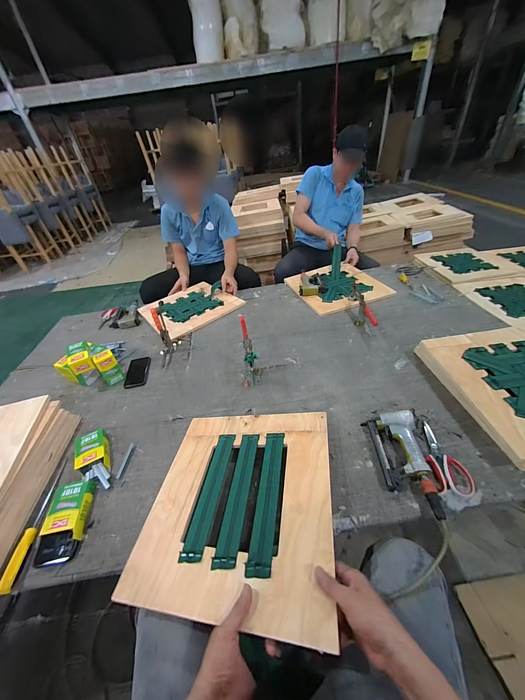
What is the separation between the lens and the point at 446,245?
214.7cm

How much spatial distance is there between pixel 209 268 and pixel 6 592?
5.086ft

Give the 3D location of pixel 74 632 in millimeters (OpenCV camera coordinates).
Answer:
(-608, 916, 846)

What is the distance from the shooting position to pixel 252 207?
227.2cm

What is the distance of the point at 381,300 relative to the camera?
4.054 feet

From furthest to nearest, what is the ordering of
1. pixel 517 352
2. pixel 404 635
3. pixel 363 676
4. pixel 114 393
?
1. pixel 114 393
2. pixel 517 352
3. pixel 363 676
4. pixel 404 635

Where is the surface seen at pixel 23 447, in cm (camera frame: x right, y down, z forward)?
(-63.3, 25.9, 69.1)

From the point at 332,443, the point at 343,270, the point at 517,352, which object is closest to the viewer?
the point at 332,443

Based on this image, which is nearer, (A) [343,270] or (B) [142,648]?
(B) [142,648]

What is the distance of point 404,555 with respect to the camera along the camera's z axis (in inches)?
20.62

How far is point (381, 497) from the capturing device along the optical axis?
591mm

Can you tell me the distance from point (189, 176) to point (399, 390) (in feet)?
5.007

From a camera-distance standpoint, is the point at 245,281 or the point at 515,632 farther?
the point at 245,281

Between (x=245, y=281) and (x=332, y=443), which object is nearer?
(x=332, y=443)

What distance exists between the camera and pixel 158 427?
0.811 m

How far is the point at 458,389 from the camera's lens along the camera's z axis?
2.389 feet

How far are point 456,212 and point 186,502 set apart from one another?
2.687 meters

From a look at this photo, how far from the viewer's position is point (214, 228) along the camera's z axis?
1576 mm

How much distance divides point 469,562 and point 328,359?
80.4cm

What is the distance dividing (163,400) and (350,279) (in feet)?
3.589

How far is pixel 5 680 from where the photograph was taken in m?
0.785

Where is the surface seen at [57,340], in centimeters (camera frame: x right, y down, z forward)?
(-100.3, -4.8, 128.0)

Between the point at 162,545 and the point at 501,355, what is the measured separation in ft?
3.399
